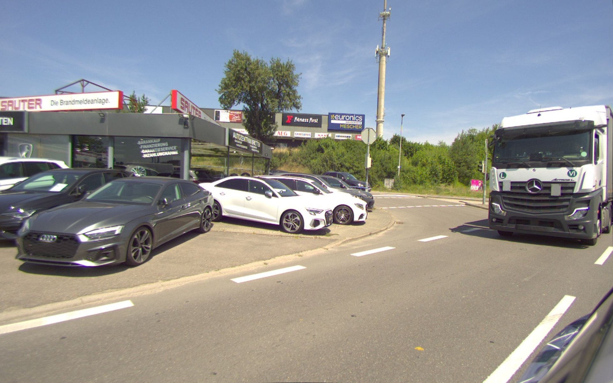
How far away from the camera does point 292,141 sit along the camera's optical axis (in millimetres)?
59318

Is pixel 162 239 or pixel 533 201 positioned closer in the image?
pixel 162 239

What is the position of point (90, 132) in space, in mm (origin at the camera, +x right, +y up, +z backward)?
(-7412, 1845, -11066)

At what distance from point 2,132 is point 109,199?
896 cm

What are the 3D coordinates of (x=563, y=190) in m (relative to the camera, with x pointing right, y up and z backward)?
(6.88, -0.06, -8.33)

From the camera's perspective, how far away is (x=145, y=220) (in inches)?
220

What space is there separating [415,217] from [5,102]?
20.4m

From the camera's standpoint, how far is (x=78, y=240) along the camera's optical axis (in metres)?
4.73

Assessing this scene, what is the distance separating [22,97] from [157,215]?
14.2m

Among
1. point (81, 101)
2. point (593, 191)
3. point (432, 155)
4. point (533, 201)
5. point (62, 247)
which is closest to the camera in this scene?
point (62, 247)

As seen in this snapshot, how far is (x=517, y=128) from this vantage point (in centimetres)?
936

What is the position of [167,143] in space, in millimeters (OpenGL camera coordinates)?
(-4652, 1483, -10898)

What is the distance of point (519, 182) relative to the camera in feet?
30.2

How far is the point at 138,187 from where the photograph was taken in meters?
7.30

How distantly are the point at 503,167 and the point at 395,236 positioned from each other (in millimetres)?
3734

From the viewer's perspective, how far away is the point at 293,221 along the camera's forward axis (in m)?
8.84

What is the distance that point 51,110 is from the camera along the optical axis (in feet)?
46.2

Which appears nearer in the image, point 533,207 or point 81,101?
point 533,207

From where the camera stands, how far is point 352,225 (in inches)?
438

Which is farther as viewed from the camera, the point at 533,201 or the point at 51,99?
the point at 51,99

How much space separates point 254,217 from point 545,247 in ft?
25.4

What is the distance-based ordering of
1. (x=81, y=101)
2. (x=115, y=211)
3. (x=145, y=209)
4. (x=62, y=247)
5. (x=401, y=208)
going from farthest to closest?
(x=401, y=208), (x=81, y=101), (x=145, y=209), (x=115, y=211), (x=62, y=247)

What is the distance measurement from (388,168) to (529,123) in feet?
97.6
